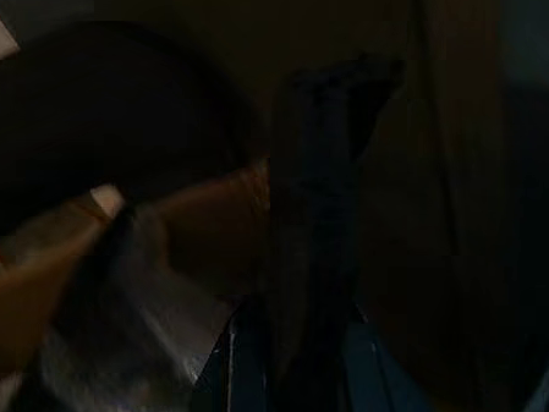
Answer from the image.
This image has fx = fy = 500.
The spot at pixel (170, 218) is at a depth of 20.3 in.
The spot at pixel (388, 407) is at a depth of 2.9 in.
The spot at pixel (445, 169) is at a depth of 18.2 in.
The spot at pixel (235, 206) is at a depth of 20.1 in.
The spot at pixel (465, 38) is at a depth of 15.4 in.
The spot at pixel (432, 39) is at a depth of 15.1 in.
